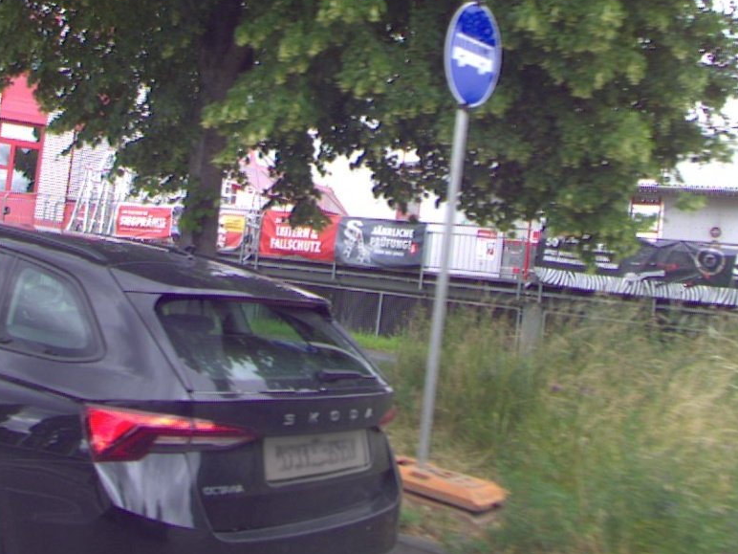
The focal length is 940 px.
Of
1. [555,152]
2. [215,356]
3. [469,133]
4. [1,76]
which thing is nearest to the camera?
[215,356]

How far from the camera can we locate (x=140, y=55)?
871cm

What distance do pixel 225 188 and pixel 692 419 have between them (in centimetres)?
462

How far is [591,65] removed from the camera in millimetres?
6404

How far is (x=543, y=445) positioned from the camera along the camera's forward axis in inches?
241

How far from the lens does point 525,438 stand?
6648 mm

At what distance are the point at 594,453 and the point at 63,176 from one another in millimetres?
22864

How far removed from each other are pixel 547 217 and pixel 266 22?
249cm

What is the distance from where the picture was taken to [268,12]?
6.64 metres

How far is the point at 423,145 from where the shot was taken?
8344mm

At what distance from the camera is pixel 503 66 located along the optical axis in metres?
5.89

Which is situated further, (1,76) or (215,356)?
(1,76)

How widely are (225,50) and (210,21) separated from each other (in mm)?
636

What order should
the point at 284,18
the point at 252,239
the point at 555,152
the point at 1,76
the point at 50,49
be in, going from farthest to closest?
the point at 252,239 → the point at 50,49 → the point at 1,76 → the point at 555,152 → the point at 284,18

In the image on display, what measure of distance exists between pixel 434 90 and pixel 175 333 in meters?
3.70

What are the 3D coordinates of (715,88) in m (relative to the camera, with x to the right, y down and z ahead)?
(2.74, -1.45, 7.75)

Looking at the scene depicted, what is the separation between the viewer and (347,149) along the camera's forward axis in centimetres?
876

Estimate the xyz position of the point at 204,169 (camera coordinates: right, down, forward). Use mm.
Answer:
(-1532, -952, 8620)

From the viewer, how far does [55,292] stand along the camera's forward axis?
130 inches

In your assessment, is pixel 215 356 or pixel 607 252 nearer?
pixel 215 356

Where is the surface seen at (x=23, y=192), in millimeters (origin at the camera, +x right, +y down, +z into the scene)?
(-10069, -2342, 26690)

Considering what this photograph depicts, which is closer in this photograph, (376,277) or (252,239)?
(376,277)

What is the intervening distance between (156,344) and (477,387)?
15.8 ft
